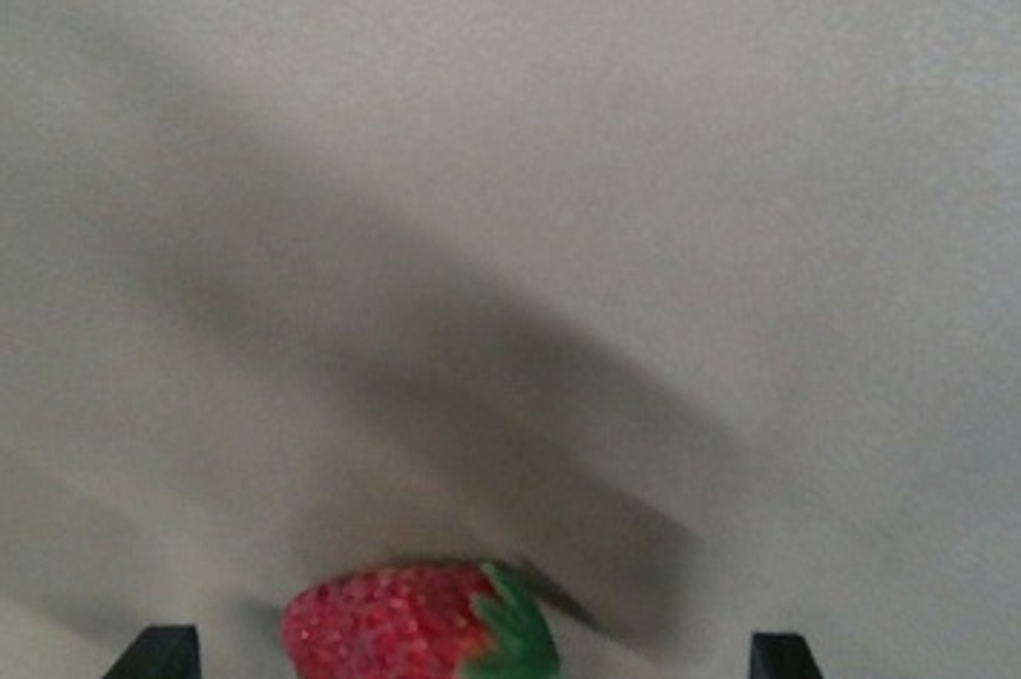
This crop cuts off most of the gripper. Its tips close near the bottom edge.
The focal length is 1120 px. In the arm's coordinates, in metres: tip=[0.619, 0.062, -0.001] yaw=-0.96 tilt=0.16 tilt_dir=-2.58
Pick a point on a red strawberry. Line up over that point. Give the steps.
Red strawberry: at (424, 663)
Going straight down, the gripper lands at: (483, 671)
Offset right in the image: about -0.005 m
Offset up in the image: about 0.017 m
Image right, in the arm's axes = (cos(yaw), sin(yaw)) = (cos(-0.96), sin(-0.96)) = (0.574, -0.819)
Image up, in the arm's axes = (-sin(yaw), cos(yaw)) = (0.819, 0.574)
Move = offset right * image right + offset up * image up = -0.005 * (0.574, -0.819) + 0.017 * (0.819, 0.574) = (0.011, 0.014) m
Goal = tip + move = (0.619, 0.062) + (0.011, 0.014) = (0.630, 0.076) m
Length of the move = sqrt(0.011^2 + 0.014^2) = 0.018 m
Already lined up (within 0.02 m)? 0.018 < 0.02, so yes
